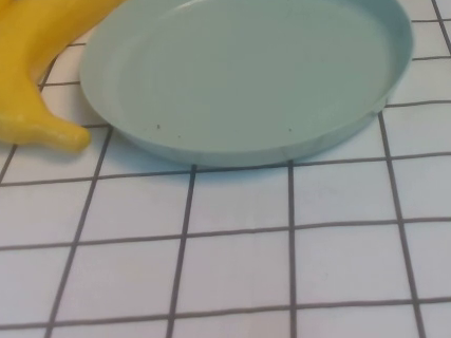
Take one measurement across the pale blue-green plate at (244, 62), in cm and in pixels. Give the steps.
Actual span ~ 18.1 cm
Edge pixels: (80, 72), (410, 55)
Span in the image = sqrt((410 - 80)**2 + (72 - 55)**2) = 330 px
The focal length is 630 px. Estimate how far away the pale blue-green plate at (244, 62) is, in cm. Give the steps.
Distance = focal length * actual span / span in the image = 630 * 18.1 / 330 = 34.6 cm
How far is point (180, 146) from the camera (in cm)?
29.8
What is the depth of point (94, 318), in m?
0.251
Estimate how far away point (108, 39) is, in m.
0.375
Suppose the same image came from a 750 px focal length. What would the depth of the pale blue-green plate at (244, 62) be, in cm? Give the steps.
Distance = focal length * actual span / span in the image = 750 * 18.1 / 330 = 41.1 cm
